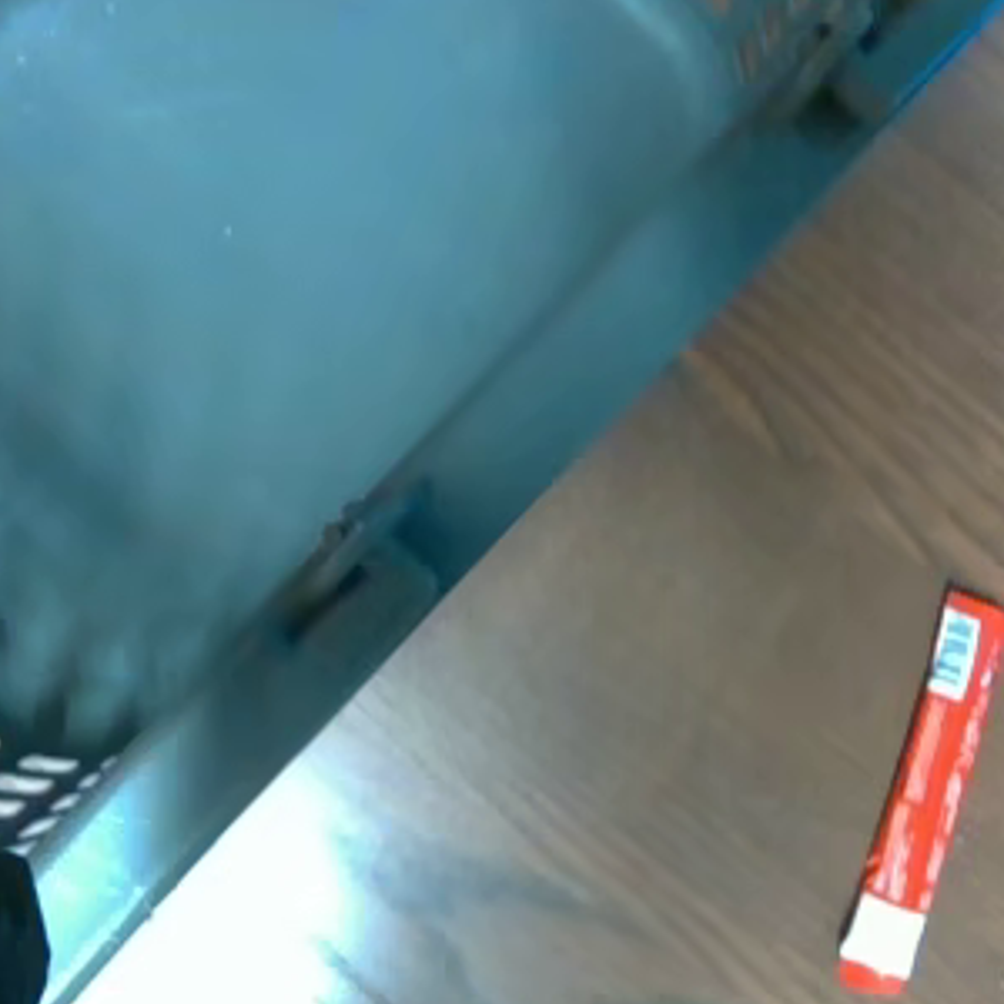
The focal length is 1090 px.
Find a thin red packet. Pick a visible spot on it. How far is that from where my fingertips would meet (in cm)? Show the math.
Where the fingertips would meet: pixel (549, 912), depth: about 9.5 cm
Thin red packet: pixel (935, 764), depth: about 42.9 cm
Forward = object depth - fingertip depth = 42.9 - 9.5 = 33.4 cm
Right of the fingertips: about 14.9 cm
Down from the fingertips: about 6.0 cm
Straight-line distance = sqrt(forward^2 + right^2 + down^2) = sqrt(33.4^2 + 14.9^2 + 6.0^2) = 37.1 cm
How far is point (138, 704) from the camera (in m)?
0.399
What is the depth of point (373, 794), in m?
0.410
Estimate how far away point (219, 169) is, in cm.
41.7
